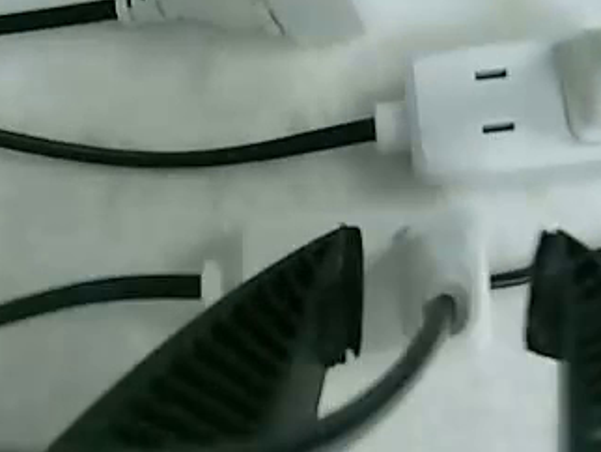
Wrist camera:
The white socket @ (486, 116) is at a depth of 17.5 centimetres.
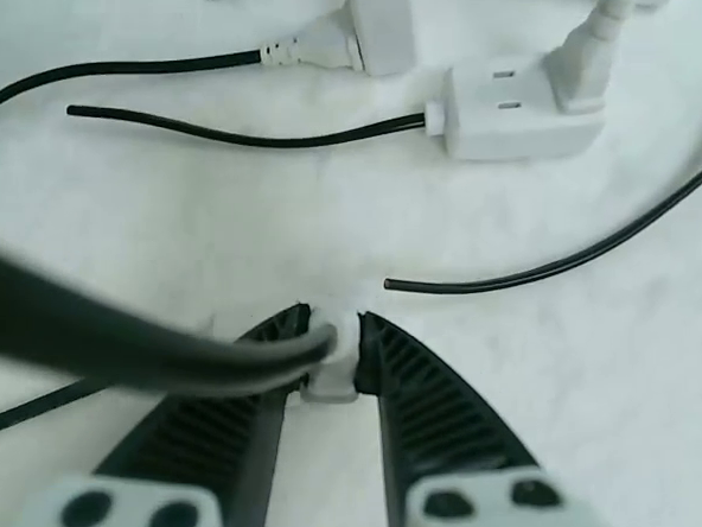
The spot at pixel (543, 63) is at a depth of 17.7 centimetres.
